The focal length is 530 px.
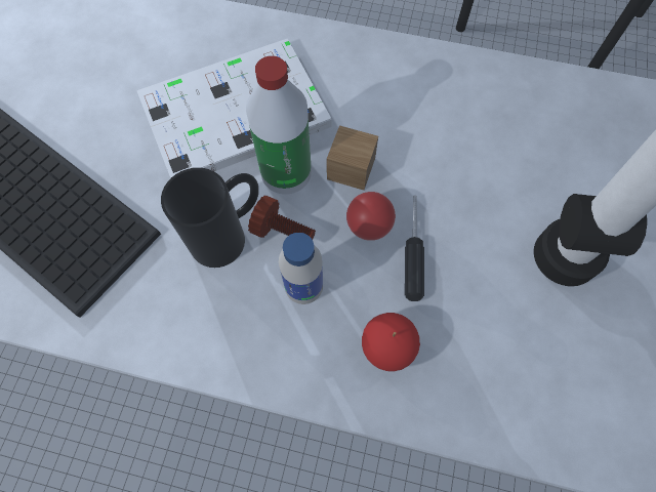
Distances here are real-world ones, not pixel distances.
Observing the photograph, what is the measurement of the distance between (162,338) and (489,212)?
412 millimetres

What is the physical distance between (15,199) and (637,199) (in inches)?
26.30

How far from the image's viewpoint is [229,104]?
68.7cm

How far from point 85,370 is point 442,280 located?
2.966 feet

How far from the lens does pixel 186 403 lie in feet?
3.748

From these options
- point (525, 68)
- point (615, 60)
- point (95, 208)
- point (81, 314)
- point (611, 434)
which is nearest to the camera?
point (611, 434)

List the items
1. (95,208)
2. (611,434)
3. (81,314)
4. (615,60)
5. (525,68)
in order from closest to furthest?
(611,434) < (81,314) < (95,208) < (525,68) < (615,60)

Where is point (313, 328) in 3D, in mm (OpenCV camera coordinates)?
(-17, 92, 590)

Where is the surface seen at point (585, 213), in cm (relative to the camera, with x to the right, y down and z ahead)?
(25.1, -3.1, 51.3)

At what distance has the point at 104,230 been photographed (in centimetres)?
61.9

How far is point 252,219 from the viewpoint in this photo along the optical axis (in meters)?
0.597

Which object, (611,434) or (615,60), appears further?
(615,60)

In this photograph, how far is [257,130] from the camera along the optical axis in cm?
54.2

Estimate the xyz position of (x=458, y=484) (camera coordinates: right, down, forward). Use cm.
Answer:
(26.7, 48.8, 107.9)

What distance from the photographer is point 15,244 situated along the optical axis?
612 mm

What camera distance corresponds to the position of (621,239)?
51.4 cm

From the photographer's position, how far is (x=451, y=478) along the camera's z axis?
1.083 metres

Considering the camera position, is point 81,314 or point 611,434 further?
point 81,314

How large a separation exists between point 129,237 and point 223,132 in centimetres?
17.5

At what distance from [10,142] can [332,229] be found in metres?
0.424

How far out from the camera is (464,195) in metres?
0.654

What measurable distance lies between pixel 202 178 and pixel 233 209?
0.150 ft
